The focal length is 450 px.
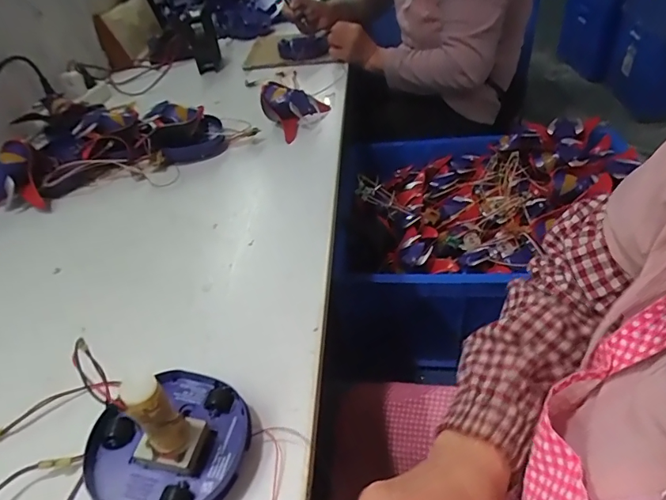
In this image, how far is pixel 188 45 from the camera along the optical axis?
1.00 m

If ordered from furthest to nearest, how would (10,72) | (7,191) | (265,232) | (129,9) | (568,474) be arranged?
1. (129,9)
2. (10,72)
3. (7,191)
4. (265,232)
5. (568,474)

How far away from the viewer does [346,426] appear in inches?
24.45

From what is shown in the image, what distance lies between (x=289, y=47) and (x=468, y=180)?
1.579ft

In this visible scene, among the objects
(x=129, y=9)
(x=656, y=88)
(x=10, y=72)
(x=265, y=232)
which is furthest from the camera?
(x=656, y=88)

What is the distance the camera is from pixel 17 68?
697 millimetres

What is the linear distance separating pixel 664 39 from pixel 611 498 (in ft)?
7.21

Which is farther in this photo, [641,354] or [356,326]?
[356,326]

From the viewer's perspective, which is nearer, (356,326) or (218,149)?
(218,149)

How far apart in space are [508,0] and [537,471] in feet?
2.79

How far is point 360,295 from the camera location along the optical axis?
2.465 ft

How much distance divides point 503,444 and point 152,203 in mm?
498

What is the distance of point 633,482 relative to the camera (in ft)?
0.66

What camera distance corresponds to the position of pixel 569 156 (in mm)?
794

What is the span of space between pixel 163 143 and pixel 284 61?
425mm

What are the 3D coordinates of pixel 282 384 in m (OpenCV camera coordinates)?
(-0.042, 0.113, 0.378)

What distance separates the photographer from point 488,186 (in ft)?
2.71

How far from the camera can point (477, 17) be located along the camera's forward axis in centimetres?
82.1

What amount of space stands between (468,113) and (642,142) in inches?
53.97

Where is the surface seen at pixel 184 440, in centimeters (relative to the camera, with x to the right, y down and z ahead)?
(-10.2, 13.1, 31.0)

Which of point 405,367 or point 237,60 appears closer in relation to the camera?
point 405,367

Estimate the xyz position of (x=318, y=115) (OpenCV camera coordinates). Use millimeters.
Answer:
(-24, -224, 751)

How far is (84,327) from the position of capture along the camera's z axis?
1.464 ft
